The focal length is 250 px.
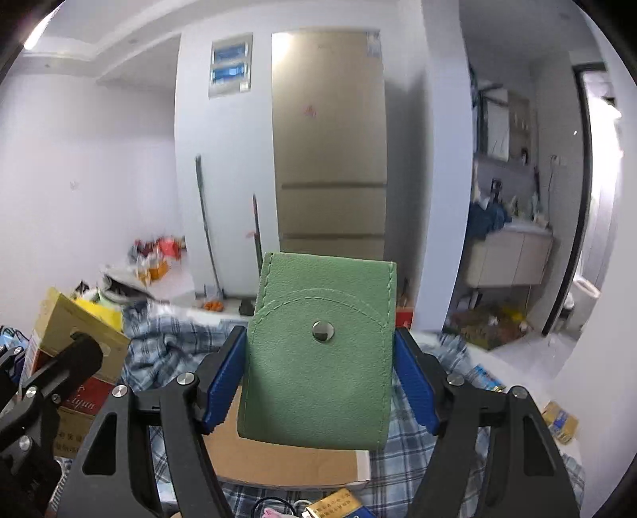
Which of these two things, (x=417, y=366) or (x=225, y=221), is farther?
(x=225, y=221)

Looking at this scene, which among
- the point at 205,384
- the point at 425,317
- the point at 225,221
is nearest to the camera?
the point at 205,384

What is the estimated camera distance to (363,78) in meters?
0.856

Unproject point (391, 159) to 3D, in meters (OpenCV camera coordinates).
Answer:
(0.483, -0.696, 1.451)

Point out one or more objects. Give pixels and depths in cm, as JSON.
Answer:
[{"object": "box", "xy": [287, 458], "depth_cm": 24.2}, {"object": "tall beige fridge", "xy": [331, 140], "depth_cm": 99.2}, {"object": "washroom counter", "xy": [510, 259], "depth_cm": 119.0}]

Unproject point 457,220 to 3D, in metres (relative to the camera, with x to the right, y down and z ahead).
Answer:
(0.755, -0.248, 1.150)

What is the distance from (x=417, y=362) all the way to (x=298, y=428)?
0.193 ft

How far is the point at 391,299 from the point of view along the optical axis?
116mm

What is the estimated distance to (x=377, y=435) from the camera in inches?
3.50

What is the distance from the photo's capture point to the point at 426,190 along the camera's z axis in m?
1.172

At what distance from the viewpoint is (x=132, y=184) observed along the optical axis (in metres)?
2.253

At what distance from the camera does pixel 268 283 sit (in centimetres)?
12.1

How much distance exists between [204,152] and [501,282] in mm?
2235

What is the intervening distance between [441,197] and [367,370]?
1249 millimetres

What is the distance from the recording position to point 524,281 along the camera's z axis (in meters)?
1.261

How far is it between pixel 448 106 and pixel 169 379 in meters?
1.485

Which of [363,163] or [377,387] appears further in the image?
[363,163]

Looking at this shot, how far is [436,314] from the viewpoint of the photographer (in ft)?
4.610
